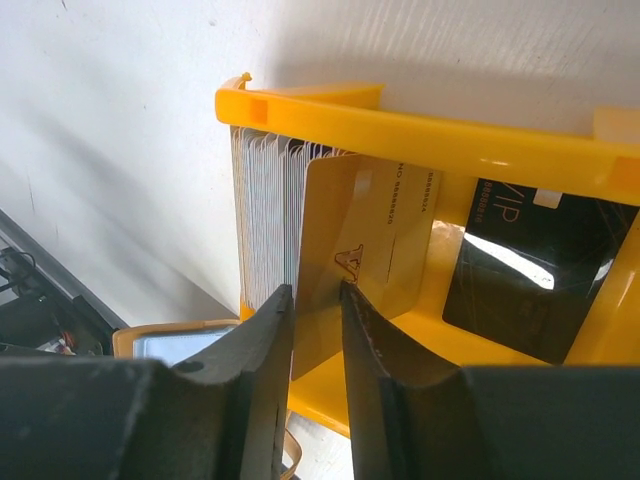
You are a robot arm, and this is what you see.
nearer to lens (point (323, 63) / point (310, 444)): Point (323, 63)
camera-to-point (423, 340) distance: 6.8 in
straight-line distance point (590, 79) to point (323, 63): 4.1 in
